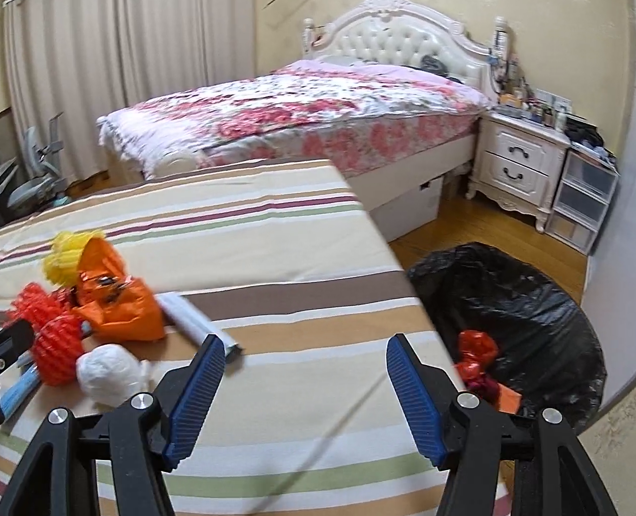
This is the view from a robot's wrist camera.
> I want to know how far pixel (383, 56) is from the camera.
a) 1.99m
b) 3.31m
c) 1.19m
d) 0.72m
a
> Can you measure pixel (383, 56) to pixel (216, 26)?
a) 0.77m
b) 8.13m
c) 1.68m
d) 3.70m
c
> How far does the camera sit from pixel (216, 26)?
a) 4.19m
b) 2.29m
b
> Distance of pixel (384, 219) relative to pixel (70, 395)?
a) 0.27m
b) 0.74m
c) 1.22m
d) 0.45m
c
> Work out whether pixel (384, 219) or pixel (316, 70) is the more distant one.
a) pixel (316, 70)
b) pixel (384, 219)
a
> How far from the camera would you say pixel (509, 234) is?
a) 0.93m
b) 1.42m
c) 2.17m
d) 3.33m
b
> Tell me how far it is between pixel (401, 487) and pixel (316, 70).
a) 5.01m
b) 2.46m
b
